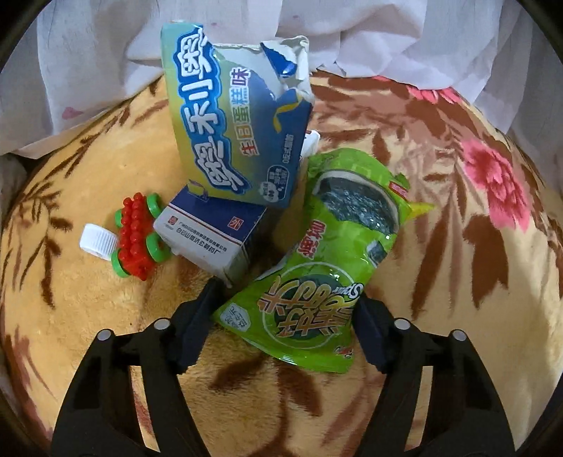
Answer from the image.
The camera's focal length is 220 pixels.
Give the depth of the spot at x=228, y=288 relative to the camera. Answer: 0.114 metres
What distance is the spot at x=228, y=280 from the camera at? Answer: 0.103 metres
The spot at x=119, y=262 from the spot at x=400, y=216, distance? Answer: 0.161 metres
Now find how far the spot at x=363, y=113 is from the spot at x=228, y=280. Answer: 0.233 metres
